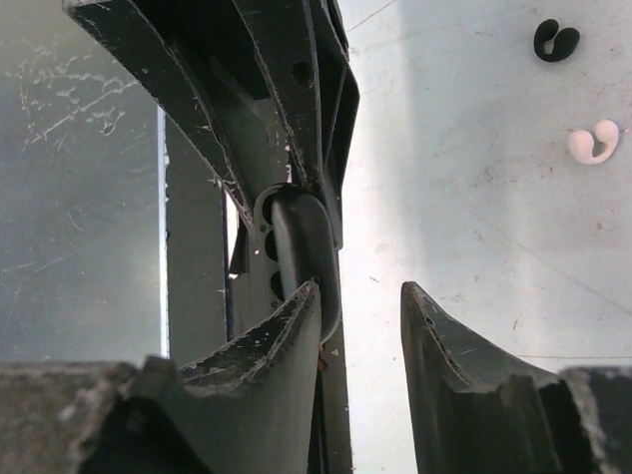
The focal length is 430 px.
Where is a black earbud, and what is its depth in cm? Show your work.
Position in the image: (567, 37)
Opposite edges: (535, 34), (573, 50)
Apparent size = sqrt((573 - 535)**2 + (50 - 34)**2) = 41 px
Physical size ~ 2.5 cm
Depth = focal length * physical size / apparent size = 430 * 2.5 / 41 = 26.2 cm
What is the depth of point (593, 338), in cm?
24.5
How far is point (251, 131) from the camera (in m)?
0.189
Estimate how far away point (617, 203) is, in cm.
24.7
